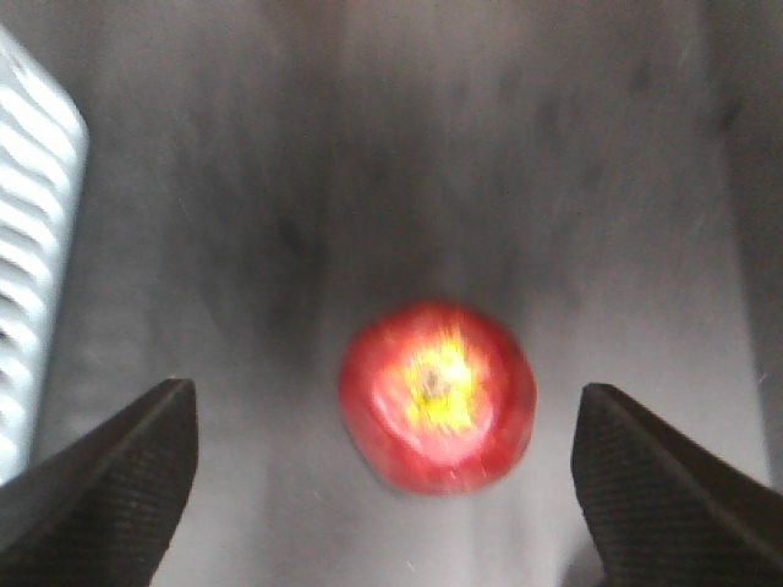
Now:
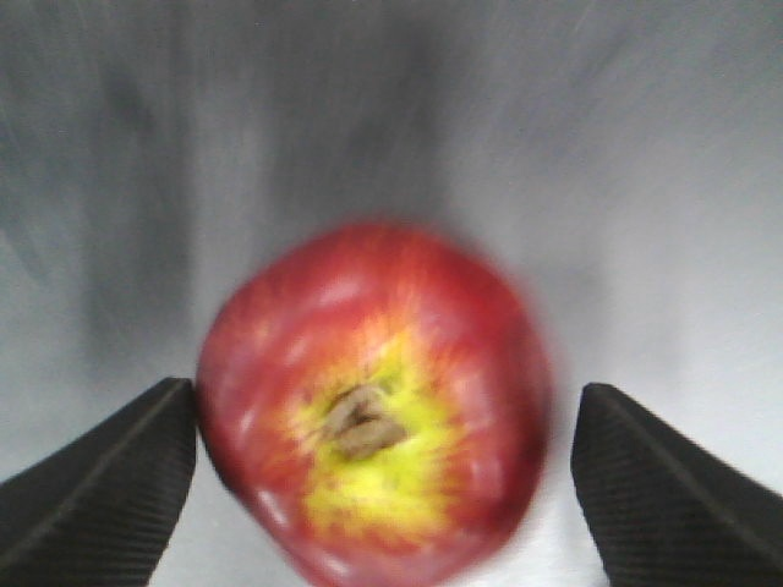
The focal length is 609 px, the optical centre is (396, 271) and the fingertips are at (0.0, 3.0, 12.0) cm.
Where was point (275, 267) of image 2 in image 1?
[387, 318]
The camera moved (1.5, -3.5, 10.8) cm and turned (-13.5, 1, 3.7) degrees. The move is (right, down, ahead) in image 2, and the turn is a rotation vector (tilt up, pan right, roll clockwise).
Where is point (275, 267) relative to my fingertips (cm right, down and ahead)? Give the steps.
Same point in image 1: (387, 318)
Lens distortion: small
Corrected for the turn = (387, 318) rotated by (13.5, -1, -3.7) degrees = (375, 175)
Disparity in x = 375 − 275 = 100 px
Pixels from centre = 375 − 396 = -21 px
Depth = (focal length × move right − pixels from centre × move ahead) / disparity = (609 × 1.5 − (-21) × 10.8) / 100 = (913.5 − (-226.8)) / 100 = 1140.3 / 100 = 11.4 cm
Right of the camera = (x − centre x) × depth / focal length = (275 − 396) × 11.4 / 609 = -2.3 cm
Down from the camera = (y − centre y) × depth / focal length = (267 − 271) × 11.4 / 609 = -0.1 cm
Offset = (right, down, depth) − fingertips = (-2.3, -0.1, 11.4) − (0.0, 3.0, 12.0) = (-2.3, -3.1, -0.6) cm
If I closed now, would that point be between the fingertips? no
